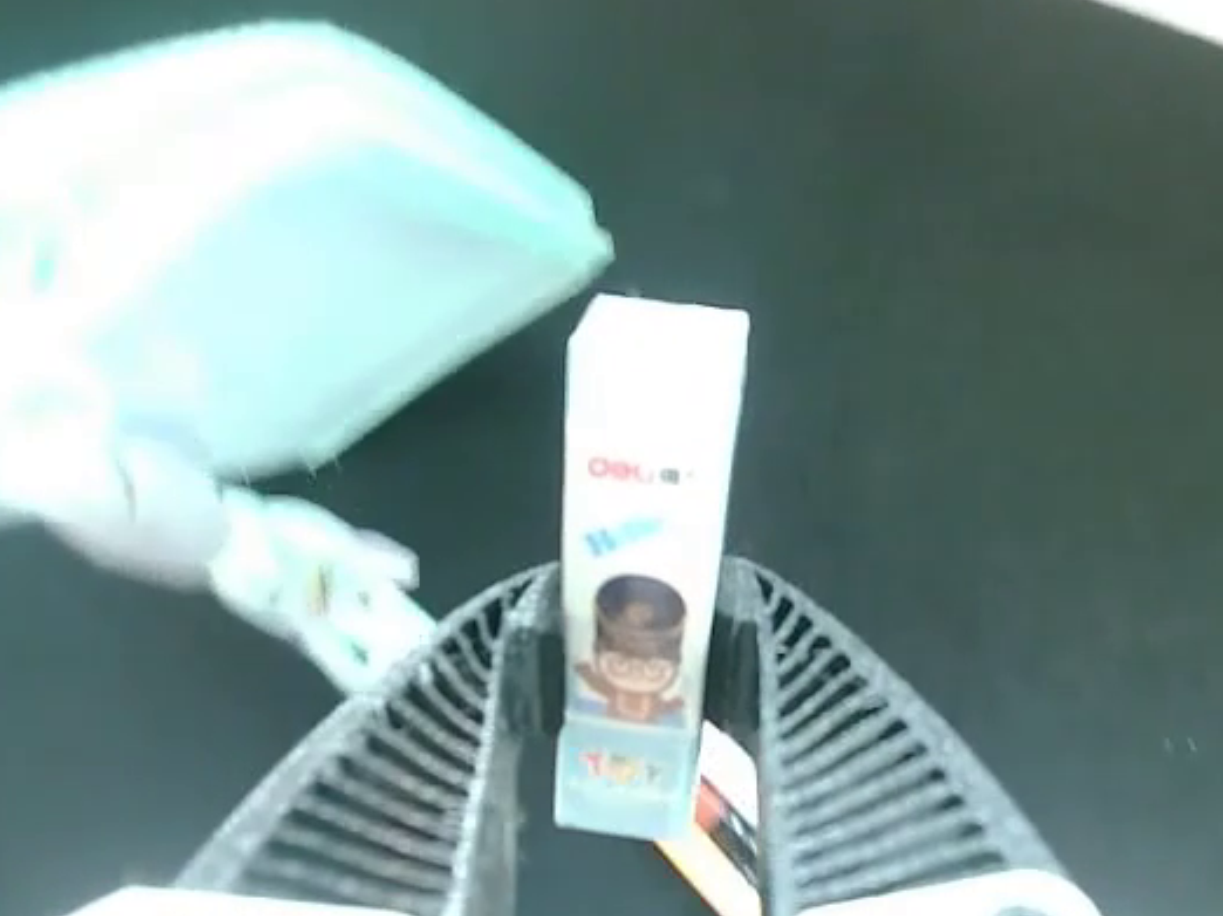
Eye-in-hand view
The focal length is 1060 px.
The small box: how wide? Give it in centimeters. 1.8 centimetres.
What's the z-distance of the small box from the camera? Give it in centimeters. 11.7 centimetres.
